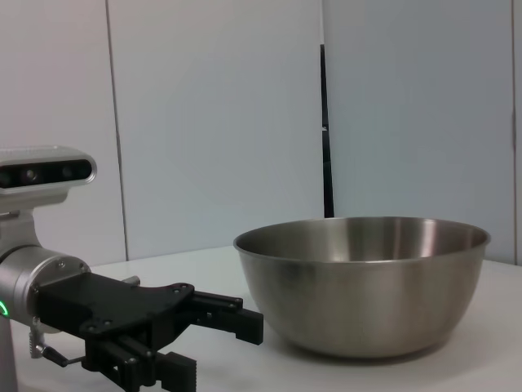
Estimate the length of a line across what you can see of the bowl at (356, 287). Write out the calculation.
Actual size ≈ 19.5 cm
Opposite edges: (249, 287), (475, 287)
Size in pixels = 475 − 249 = 226 px
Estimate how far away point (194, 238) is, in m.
0.918
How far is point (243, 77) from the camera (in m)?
0.928
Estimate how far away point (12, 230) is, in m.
0.369
